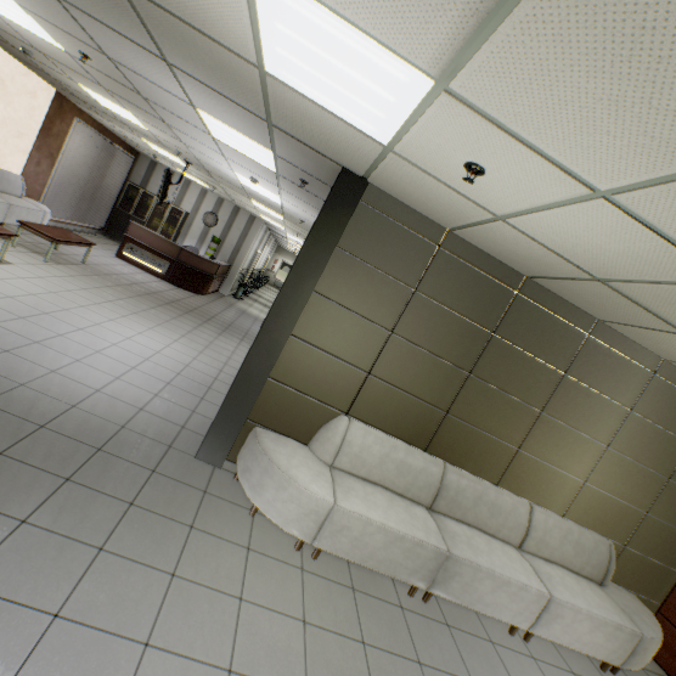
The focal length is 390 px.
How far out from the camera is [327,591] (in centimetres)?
323

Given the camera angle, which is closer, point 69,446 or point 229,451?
point 69,446

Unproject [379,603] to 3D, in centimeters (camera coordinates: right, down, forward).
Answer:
(37, 232, 342)

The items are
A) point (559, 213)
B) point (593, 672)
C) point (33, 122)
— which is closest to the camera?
point (559, 213)

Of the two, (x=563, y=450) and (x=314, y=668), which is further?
(x=563, y=450)

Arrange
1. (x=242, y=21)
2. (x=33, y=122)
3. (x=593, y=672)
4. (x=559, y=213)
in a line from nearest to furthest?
(x=242, y=21)
(x=559, y=213)
(x=593, y=672)
(x=33, y=122)

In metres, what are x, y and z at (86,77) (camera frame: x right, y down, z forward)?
(-3.80, -3.95, 5.82)

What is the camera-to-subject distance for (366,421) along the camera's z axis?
13.9ft

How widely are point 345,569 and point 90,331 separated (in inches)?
190

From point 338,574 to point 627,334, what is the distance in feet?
12.8

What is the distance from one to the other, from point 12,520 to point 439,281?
12.8 ft

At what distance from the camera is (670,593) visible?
5134 mm

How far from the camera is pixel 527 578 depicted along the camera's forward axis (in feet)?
12.7

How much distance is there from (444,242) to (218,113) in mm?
2767

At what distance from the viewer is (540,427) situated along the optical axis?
4.49 meters

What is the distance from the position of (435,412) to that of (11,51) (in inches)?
385

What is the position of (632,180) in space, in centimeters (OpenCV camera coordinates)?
(134, -72, 178)

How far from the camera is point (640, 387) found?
455cm

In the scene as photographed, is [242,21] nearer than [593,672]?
Yes

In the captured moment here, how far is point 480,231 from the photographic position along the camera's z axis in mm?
3495

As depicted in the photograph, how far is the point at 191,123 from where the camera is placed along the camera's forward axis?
5.23 metres

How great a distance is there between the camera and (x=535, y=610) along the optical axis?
12.7 ft

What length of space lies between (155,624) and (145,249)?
1135 centimetres
